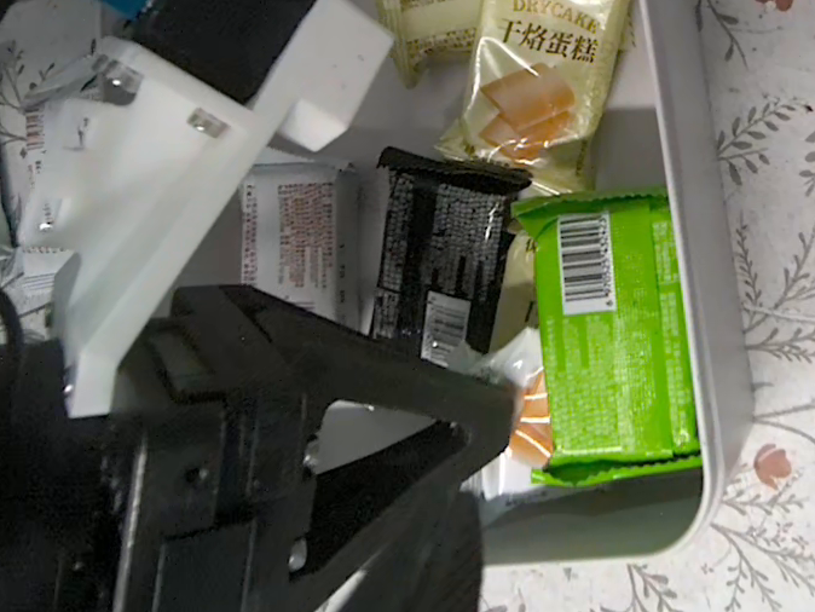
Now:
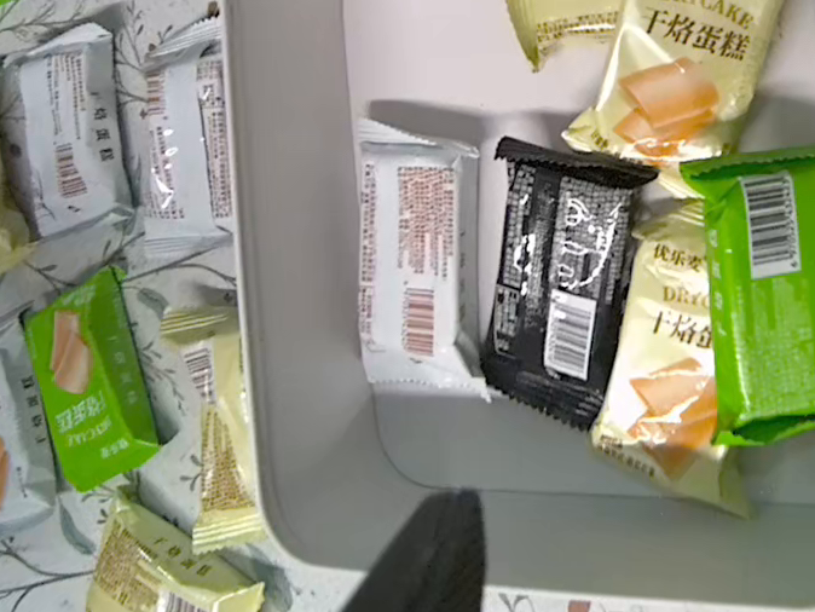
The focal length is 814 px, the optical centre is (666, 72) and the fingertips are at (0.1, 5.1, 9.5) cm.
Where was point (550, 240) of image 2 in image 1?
[426, 244]
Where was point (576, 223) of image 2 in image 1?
[450, 227]
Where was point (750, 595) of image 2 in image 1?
[623, 573]
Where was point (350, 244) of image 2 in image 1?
[233, 264]
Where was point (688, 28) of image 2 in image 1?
[541, 35]
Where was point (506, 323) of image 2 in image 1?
[385, 326]
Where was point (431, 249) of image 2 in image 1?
[311, 262]
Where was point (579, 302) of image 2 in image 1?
[454, 303]
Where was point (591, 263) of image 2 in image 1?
[465, 265]
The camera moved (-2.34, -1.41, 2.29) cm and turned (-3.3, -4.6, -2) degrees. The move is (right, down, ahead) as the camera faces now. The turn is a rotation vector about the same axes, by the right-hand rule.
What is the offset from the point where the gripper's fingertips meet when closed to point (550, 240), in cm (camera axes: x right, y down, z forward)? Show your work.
Same point in image 1: (426, 244)
Lens distortion: small
With the camera's turn undone = (426, 244) rotated by (3.3, 4.6, 2) degrees = (493, 186)
Disparity in x = 493 - 550 = -57 px
Pixels from centre = 493 - 666 = -173 px
Depth = (focal length · move right - pixels from centre · move ahead) / disparity = (814 · (-2.34) - (-173) · 2.29) / (-57) = (-1904.76 - (-396.17)) / (-57) = -1508.59 / (-57) = 26.5 cm
Right of the camera ≈ -3.8 cm
Down from the camera ≈ 5.1 cm
From the fingertips = (right, down, depth) - fingertips = (-3.8, 5.1, 26.5) - (0.1, 5.1, 9.5) = (-3.9, 0.0, 17.0) cm
Between the fingers? no
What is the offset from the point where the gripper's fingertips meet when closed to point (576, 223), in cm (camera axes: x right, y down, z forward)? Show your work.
Same point in image 1: (450, 227)
Lens distortion: small
With the camera's turn undone = (450, 227) rotated by (3.3, 4.6, 2) degrees = (516, 170)
Disparity in x = 516 - 576 = -60 px
Pixels from centre = 516 - 666 = -150 px
Depth = (focal length · move right - pixels from centre · move ahead) / disparity = (814 · (-2.34) - (-150) · 2.29) / (-60) = (-1904.76 - (-343.5)) / (-60) = -1561.26 / (-60) = 26.0 cm
Right of the camera ≈ -2.9 cm
Down from the camera ≈ 4.5 cm
From the fingertips = (right, down, depth) - fingertips = (-2.9, 4.5, 26.0) - (0.1, 5.1, 9.5) = (-3.0, -0.6, 16.5) cm
Between the fingers? no
